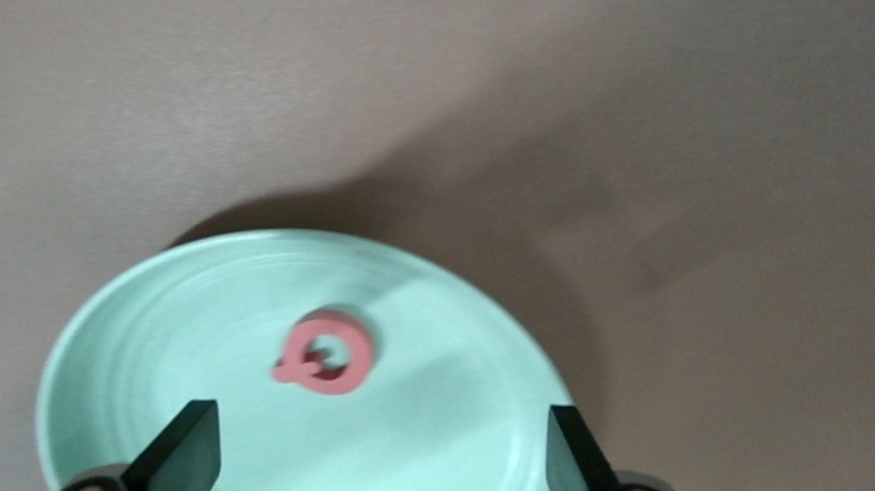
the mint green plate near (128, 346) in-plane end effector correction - 9.9 centimeters to the left and 1.2 centimeters up
